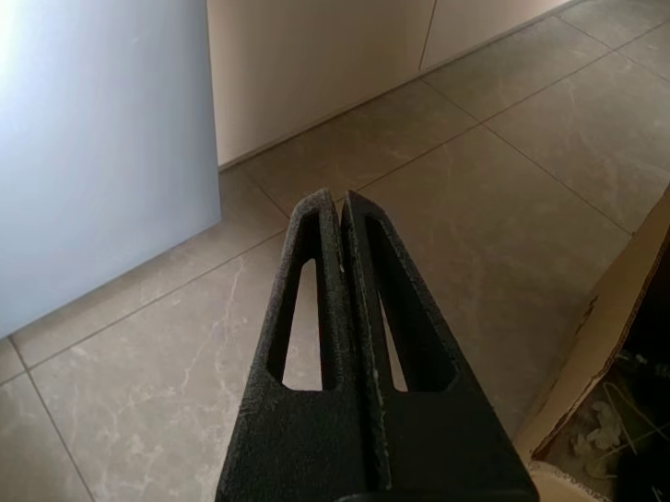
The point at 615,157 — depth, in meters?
The camera is 1.589 meters from the point at 615,157.
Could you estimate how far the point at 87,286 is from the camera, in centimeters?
112.2 centimeters, roughly.
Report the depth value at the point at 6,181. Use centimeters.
Approximately 84.3 centimeters.
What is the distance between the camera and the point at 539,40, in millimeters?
It's about 1884 millimeters away.
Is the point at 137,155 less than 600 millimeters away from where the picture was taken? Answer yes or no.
No
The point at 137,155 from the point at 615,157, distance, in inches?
About 48.1 inches.
